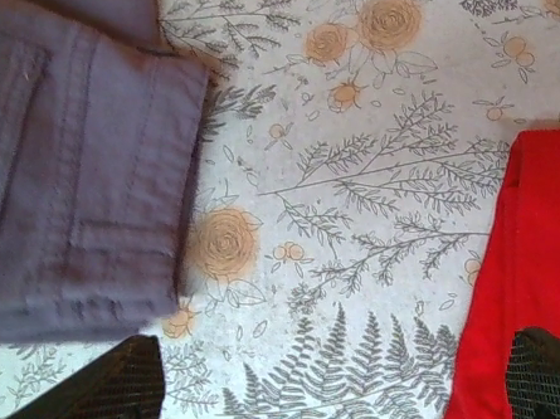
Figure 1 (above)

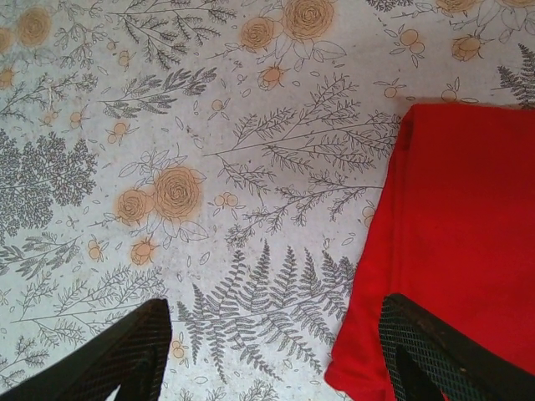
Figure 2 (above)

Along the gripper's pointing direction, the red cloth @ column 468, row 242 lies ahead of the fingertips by 9.6 cm.
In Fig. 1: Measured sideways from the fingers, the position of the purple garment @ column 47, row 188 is 15.4 cm left.
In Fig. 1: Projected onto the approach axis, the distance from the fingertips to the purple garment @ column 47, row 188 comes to 16.6 cm.
